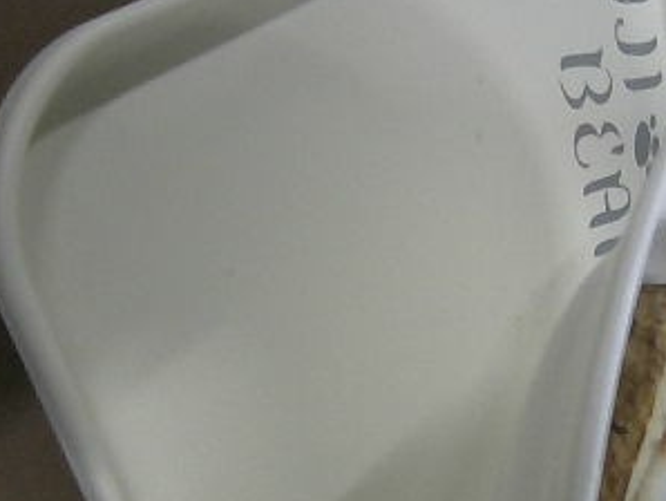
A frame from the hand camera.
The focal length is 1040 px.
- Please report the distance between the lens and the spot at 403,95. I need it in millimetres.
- ~224 millimetres.
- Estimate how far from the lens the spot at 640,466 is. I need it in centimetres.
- ~17.7 centimetres.
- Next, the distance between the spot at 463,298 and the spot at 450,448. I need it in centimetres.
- ~3.6 centimetres.
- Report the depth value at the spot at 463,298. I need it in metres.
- ~0.248 metres.
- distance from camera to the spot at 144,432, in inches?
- ~7.0 inches.
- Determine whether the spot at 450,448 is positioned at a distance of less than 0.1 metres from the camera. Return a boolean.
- False
